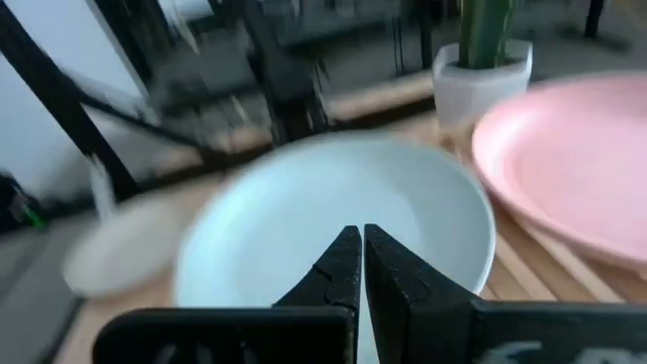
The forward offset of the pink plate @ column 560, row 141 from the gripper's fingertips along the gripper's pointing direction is 0.15 m.
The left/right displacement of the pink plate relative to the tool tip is 0.16 m to the right.
